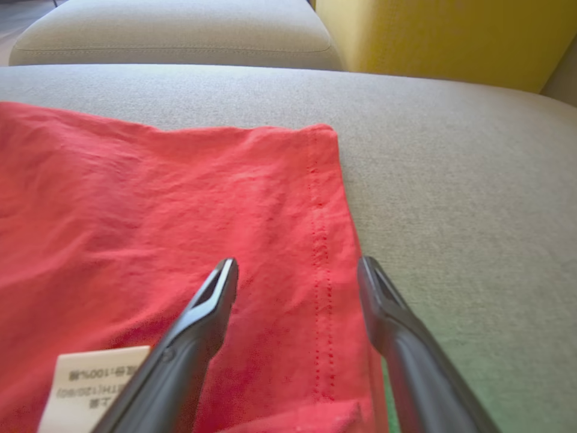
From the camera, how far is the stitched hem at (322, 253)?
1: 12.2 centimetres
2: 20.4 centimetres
1

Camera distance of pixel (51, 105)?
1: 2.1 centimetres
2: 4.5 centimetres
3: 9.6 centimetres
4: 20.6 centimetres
4

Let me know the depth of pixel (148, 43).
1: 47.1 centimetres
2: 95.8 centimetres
1

